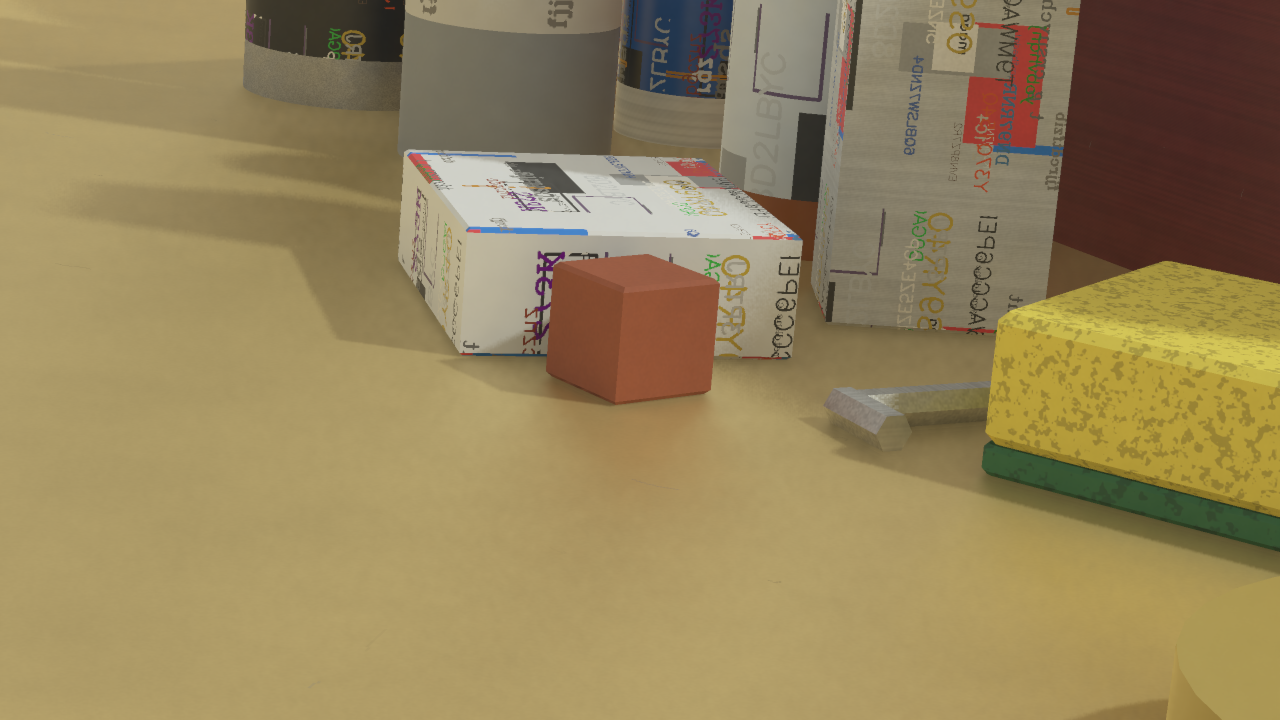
Prompt: For the spot at (1068, 139) and the box at (584, 209), which is farther from the camera?
Response: the spot at (1068, 139)

Prompt: How far into the scene is the hex key at (905, 410), counting from the camera? Measure in mm.
Response: ~572 millimeters

Prompt: Depth of the spot at (390, 103) from the viewer? Measure in mm.
Response: ~868 millimeters

Prompt: Compute the depth of the block at (632, 328) in camera coordinates. Measure in mm.
Response: ~571 millimeters

Prompt: Tell me how far into the scene the spot at (469, 24) sits, measured from the camera. Measure in mm.
Response: ~775 millimeters

